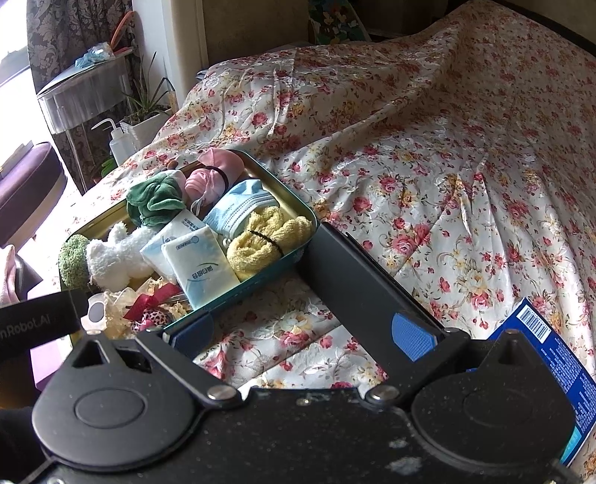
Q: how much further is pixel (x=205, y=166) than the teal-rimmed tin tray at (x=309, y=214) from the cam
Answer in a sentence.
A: Along the depth axis, pixel (x=205, y=166) lies beyond the teal-rimmed tin tray at (x=309, y=214) by 0.050 metres.
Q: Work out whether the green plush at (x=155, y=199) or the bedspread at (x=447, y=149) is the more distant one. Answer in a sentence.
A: Seen from the camera, of the green plush at (x=155, y=199) and the bedspread at (x=447, y=149) the further one is the bedspread.
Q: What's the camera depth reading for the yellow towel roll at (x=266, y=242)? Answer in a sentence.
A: From where the picture was taken, the yellow towel roll at (x=266, y=242) is about 0.267 metres away.
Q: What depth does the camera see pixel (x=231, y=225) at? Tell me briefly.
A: The camera's distance to pixel (x=231, y=225) comes out to 0.285 metres.
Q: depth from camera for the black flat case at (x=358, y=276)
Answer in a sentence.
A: The camera is separated from the black flat case at (x=358, y=276) by 0.241 metres.
